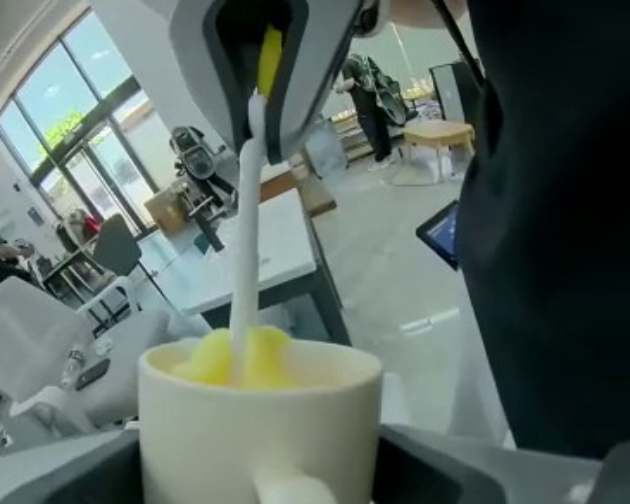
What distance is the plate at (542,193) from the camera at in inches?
I can't find the plate in this picture.
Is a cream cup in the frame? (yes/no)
yes
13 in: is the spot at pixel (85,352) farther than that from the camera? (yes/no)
yes
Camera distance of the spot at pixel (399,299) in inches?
60.9 in or so.
